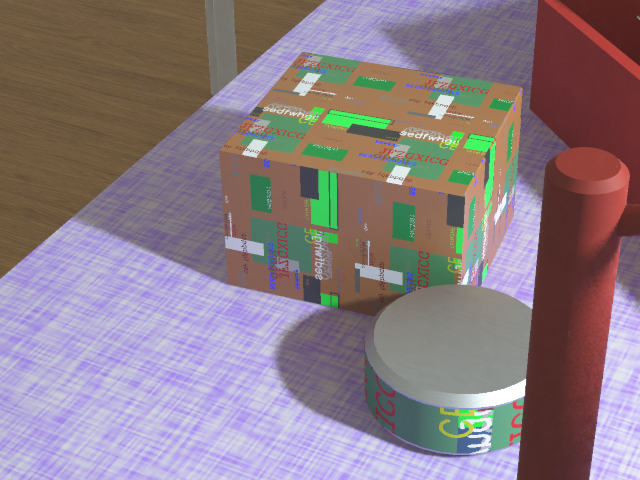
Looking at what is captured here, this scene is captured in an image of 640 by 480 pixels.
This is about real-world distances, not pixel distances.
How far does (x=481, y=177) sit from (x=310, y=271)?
9.7 cm

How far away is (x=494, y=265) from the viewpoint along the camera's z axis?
0.708 metres

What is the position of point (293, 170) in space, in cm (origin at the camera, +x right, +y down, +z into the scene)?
(-1.2, -3.3, 64.2)

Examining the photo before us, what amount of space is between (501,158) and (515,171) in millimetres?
46

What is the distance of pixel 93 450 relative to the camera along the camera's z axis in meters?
0.600

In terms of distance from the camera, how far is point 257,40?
2.561 m

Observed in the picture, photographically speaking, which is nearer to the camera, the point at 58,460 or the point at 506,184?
the point at 58,460

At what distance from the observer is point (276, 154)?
0.646 metres

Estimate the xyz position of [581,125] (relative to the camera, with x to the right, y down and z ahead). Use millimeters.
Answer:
(149, -65, 783)

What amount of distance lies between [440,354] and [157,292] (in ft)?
0.551

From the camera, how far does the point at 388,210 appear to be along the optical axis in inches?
24.99

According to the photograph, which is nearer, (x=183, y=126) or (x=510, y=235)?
(x=510, y=235)

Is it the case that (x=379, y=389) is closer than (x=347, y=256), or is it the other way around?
(x=379, y=389)

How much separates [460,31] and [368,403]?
389mm

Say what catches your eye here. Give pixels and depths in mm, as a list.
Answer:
- can (449,368): 587 mm

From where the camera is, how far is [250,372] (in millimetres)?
641

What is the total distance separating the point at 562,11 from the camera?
78.1cm

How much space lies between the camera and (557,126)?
0.811 metres
